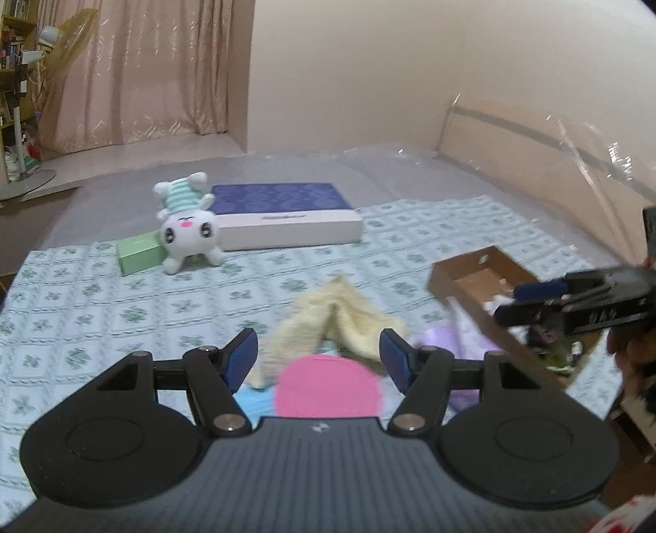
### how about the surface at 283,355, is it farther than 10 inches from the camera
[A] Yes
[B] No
[A] Yes

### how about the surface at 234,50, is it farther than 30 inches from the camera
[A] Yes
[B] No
[A] Yes

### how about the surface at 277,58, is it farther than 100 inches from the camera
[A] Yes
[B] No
[B] No

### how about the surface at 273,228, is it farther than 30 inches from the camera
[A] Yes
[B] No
[B] No

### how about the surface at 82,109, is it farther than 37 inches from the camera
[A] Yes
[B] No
[A] Yes

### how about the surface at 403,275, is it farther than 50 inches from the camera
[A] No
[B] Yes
[A] No

